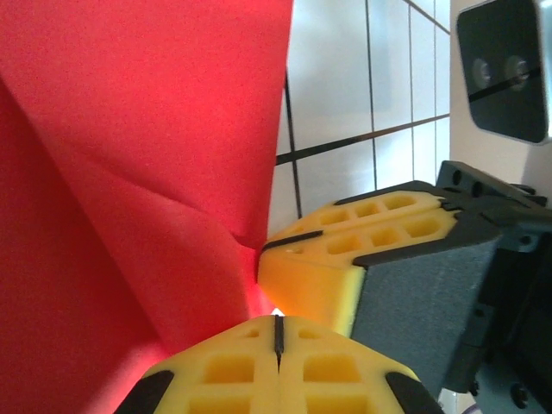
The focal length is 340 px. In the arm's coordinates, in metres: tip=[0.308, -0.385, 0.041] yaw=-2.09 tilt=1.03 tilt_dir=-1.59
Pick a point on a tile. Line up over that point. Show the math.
Tile: pixel (336, 174)
Spot straight below the gripper: (220, 317)
Error right in the image: about 0.097 m
Error up in the image: about 0.050 m
Image right, in the arm's axes = (cos(yaw), sin(yaw)) = (cos(-2.09), sin(-2.09)) = (-0.496, -0.868)
Image up, in the arm's axes = (-sin(yaw), cos(yaw)) = (0.868, -0.496)
Move = error right * image right + error up * image up = 0.097 * (-0.496, -0.868) + 0.050 * (0.868, -0.496) = (-0.005, -0.109) m
Goal = tip + move = (0.308, -0.385) + (-0.005, -0.109) = (0.303, -0.494) m
Length of the move = sqrt((-0.005)^2 + (-0.109)^2) = 0.109 m
Lined up already (within 0.02 m)? 0.109 >= 0.02, so no
